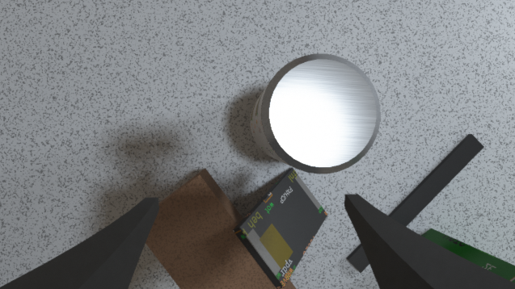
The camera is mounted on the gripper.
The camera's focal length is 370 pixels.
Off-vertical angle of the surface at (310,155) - 90°
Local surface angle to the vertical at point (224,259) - 90°
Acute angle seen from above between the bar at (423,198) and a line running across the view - 44°
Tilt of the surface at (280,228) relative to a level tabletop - 47°
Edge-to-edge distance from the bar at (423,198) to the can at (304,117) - 85 mm
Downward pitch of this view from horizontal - 86°
